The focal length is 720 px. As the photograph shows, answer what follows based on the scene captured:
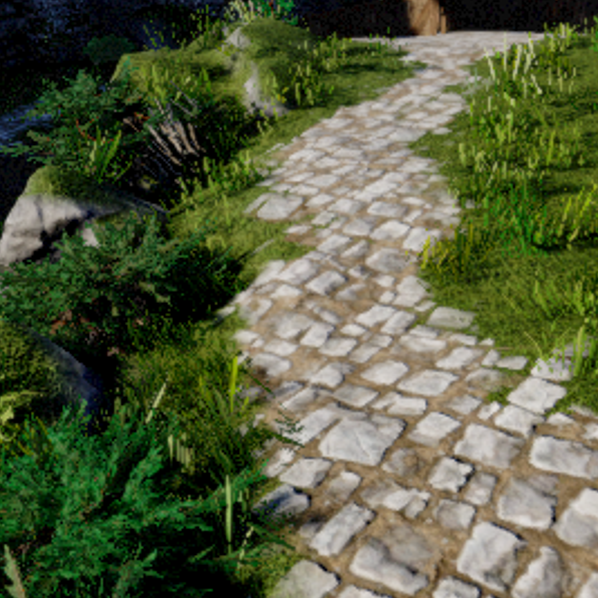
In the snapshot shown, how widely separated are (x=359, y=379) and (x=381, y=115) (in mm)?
6369

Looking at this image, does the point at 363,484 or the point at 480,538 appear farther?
the point at 363,484

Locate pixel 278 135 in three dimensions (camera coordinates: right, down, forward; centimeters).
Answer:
(-30, -228, 1039)

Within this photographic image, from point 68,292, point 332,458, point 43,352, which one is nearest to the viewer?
point 332,458

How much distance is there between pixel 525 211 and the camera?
6.74 metres

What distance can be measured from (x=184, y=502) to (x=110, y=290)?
2.82 m

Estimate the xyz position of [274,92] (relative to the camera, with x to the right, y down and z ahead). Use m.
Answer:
(-0.39, -3.06, 11.05)

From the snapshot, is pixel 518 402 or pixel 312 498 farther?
pixel 518 402

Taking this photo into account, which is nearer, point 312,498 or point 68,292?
point 312,498

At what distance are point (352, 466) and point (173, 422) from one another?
3.66ft

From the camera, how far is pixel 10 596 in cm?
308

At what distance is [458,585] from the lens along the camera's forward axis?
327 centimetres

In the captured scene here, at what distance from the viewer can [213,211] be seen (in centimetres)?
814

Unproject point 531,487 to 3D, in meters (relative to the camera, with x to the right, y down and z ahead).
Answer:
(1.24, 1.02, 3.80)

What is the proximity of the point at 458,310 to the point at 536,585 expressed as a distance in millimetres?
2829

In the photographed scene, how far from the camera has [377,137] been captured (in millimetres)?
9605

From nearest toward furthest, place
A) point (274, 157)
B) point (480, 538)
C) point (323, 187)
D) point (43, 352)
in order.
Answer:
point (480, 538), point (43, 352), point (323, 187), point (274, 157)

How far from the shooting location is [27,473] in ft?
12.4

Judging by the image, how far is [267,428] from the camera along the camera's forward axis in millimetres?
4581

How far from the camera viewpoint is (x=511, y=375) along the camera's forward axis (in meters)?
4.73

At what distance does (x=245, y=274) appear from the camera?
6.73m

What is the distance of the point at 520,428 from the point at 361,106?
24.9 ft

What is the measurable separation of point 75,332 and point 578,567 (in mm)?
4223
